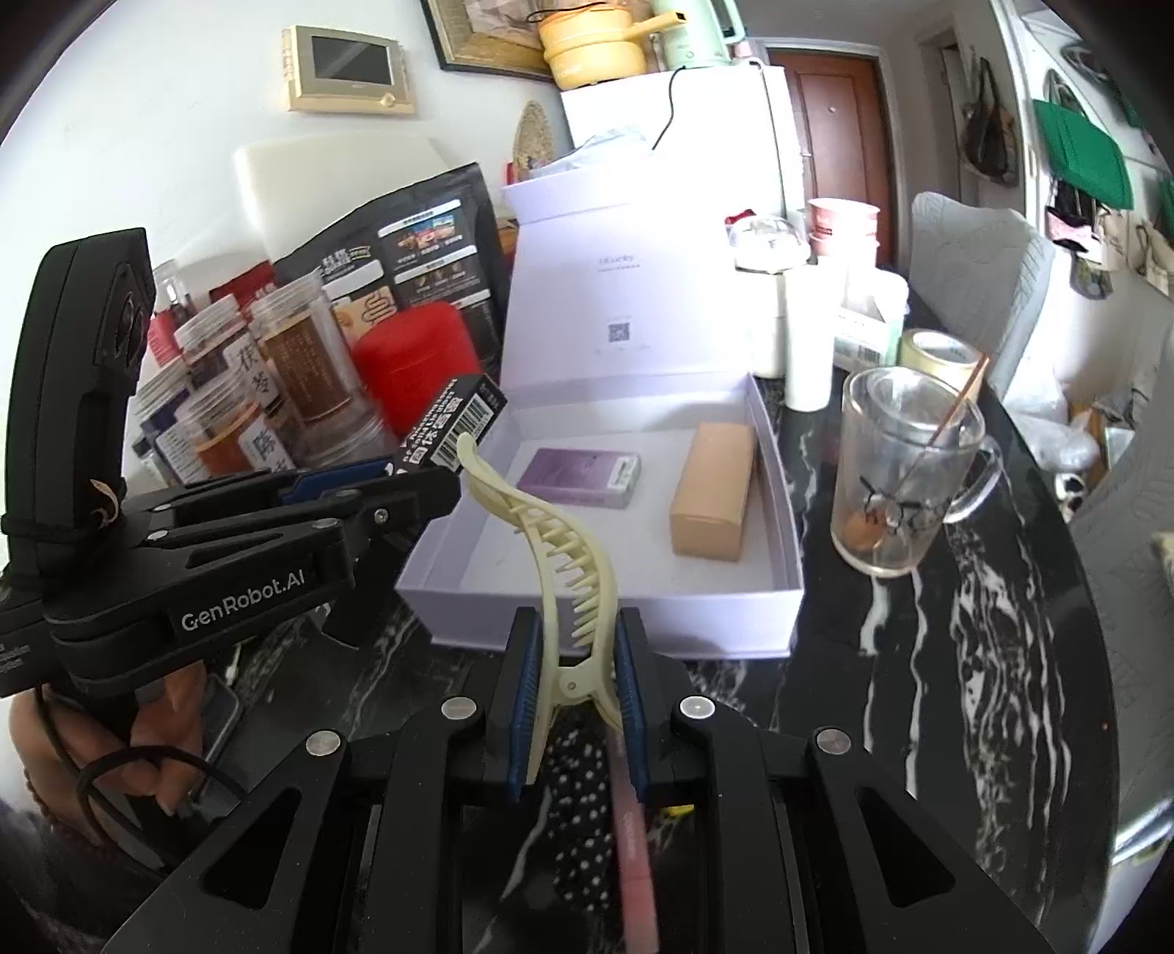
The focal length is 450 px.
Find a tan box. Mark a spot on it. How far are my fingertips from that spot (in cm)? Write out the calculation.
Where the fingertips would meet: pixel (580, 625), depth ≈ 12.9 cm
Tan box: pixel (716, 500), depth ≈ 26.7 cm
Ahead = object depth - fingertip depth = 26.7 - 12.9 = 13.8 cm
Right of the fingertips ≈ 8.4 cm
Down from the fingertips ≈ -3.7 cm
Distance = sqrt(ahead^2 + right^2 + down^2) = sqrt(13.8^2 + 8.4^2 + (-3.7)^2) = 16.6 cm
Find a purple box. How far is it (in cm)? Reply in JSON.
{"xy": [580, 478], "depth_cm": 34.6}
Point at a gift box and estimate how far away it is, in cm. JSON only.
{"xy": [722, 623], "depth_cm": 21.1}
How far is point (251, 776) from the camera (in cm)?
21.3
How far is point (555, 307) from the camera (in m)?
0.404
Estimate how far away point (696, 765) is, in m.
0.065
